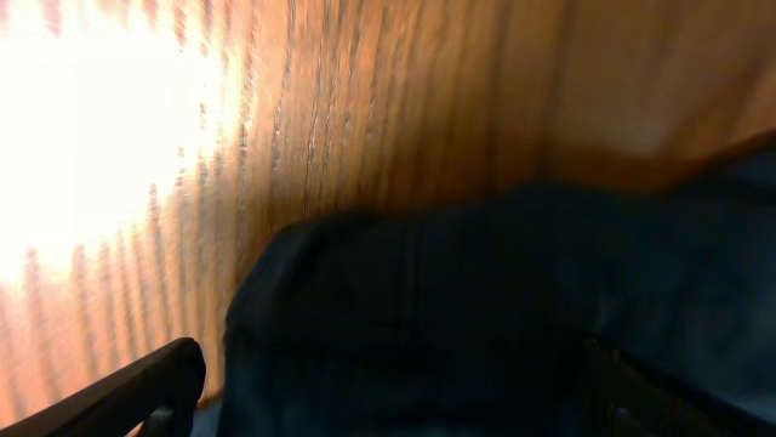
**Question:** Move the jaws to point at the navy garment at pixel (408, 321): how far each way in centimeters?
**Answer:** 0.5 cm right and 1.0 cm up

